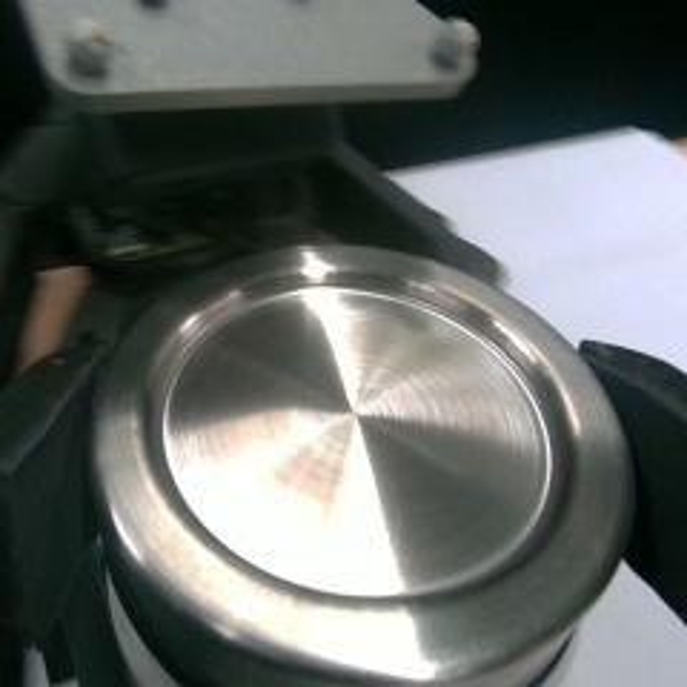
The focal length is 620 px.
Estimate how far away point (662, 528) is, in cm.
7.7
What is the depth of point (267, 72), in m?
0.08
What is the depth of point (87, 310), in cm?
12.2
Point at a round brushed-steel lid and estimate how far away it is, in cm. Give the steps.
Location: (364, 479)
Edges: (95, 465), (625, 465)
Span in the image = 625 - 95 = 530 px
Real span: about 6.3 cm
Distance from the camera = focal length * real span / span in the image = 620 * 6.3 / 530 = 7.4 cm
